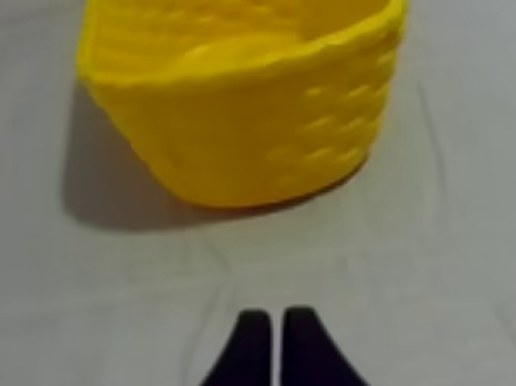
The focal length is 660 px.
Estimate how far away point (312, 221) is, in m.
0.400
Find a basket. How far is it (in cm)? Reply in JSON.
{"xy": [240, 36], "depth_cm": 53.4}
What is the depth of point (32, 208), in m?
0.448
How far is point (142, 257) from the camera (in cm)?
39.6
